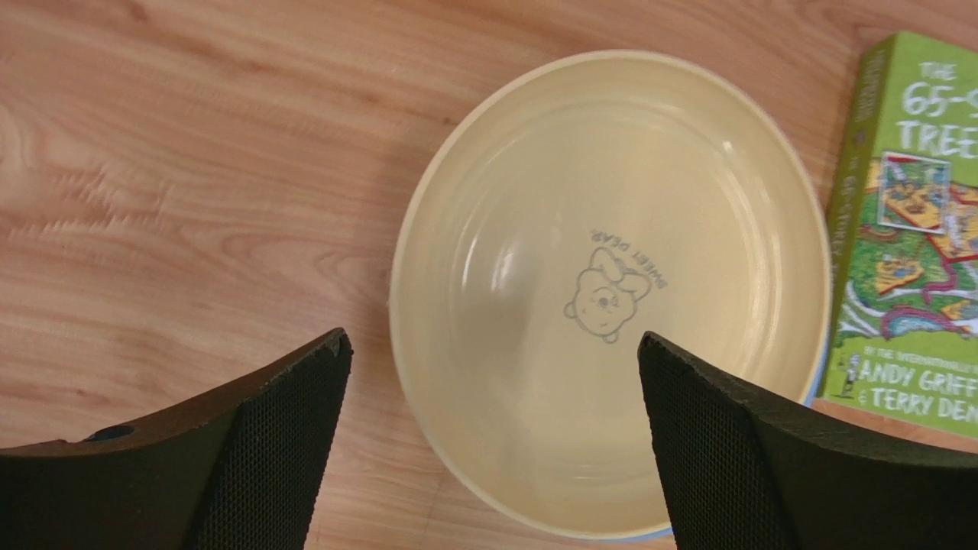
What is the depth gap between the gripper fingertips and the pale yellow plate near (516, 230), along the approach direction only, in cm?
Still 8.0 cm.
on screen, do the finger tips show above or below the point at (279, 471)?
The finger tips appear above the point at (279, 471) in the picture.
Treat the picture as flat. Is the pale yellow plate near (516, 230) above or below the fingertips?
In the picture, the pale yellow plate near (516, 230) is above the fingertips.
